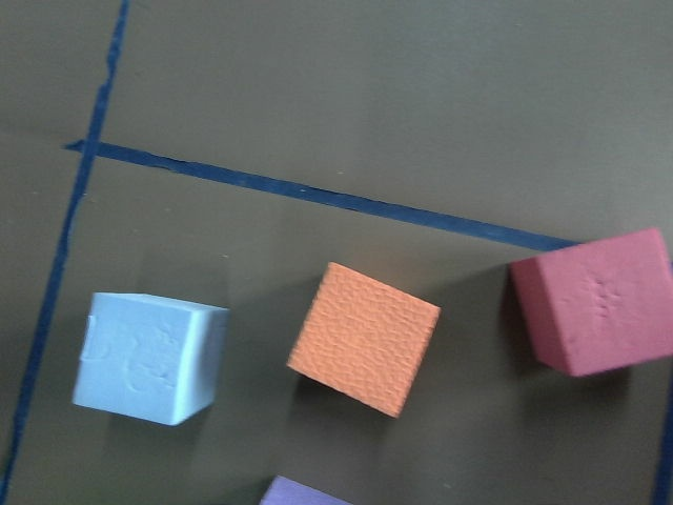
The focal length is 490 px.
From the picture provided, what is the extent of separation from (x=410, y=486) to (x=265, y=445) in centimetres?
9.3

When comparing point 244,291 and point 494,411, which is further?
point 244,291

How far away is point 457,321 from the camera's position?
0.30 meters

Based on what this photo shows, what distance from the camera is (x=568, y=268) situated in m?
0.24

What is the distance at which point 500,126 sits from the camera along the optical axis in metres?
0.31

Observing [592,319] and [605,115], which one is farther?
[605,115]

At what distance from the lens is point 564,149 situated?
30.4cm

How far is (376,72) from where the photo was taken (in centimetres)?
32.2

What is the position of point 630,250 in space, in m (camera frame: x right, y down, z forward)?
(0.145, 0.000, 0.240)

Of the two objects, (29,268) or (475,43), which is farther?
(29,268)

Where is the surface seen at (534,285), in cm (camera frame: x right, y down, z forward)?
(10.6, 1.9, 26.2)

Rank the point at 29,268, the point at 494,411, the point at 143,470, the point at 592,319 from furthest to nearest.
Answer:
the point at 29,268 → the point at 143,470 → the point at 494,411 → the point at 592,319

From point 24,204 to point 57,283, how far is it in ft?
0.20

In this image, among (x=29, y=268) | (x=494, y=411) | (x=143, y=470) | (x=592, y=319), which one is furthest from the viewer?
(x=29, y=268)

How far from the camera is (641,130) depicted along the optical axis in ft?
0.98

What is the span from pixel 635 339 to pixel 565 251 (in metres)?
0.05

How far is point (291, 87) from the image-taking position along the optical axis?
1.074 feet

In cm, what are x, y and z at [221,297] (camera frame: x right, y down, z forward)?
(-7.7, 3.0, 32.0)

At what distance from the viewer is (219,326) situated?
0.30 meters

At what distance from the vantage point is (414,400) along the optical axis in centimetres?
30.1

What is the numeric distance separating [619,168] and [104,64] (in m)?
0.35

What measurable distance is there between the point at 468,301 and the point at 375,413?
0.297 ft

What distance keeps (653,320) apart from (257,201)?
235 mm
